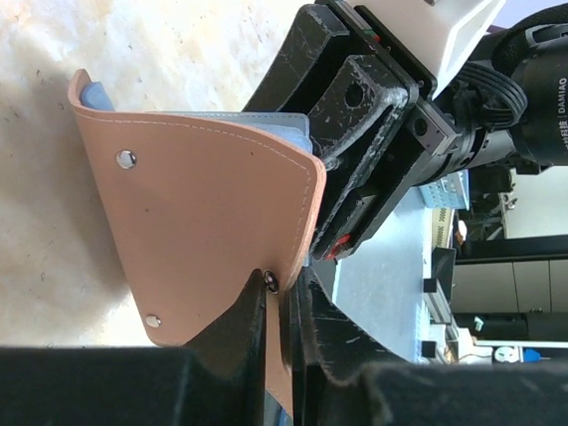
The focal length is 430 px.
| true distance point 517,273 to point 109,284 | 4.747m. |
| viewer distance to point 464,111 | 0.197m. |
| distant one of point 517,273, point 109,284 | Point 517,273. |
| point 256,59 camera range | 0.355m. |
